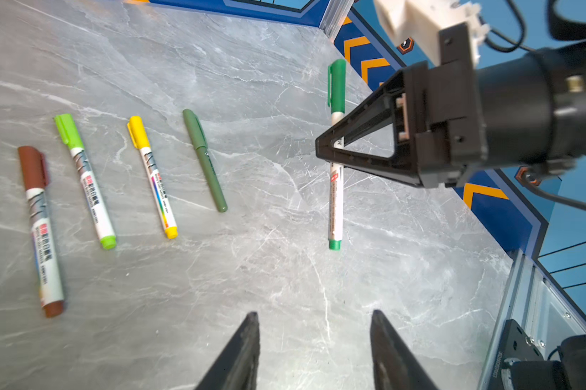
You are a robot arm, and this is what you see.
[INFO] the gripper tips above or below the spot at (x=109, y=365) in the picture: above
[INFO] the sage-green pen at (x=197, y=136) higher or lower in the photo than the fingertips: higher
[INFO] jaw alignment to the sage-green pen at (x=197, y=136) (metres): left by 0.145 / up by 0.009
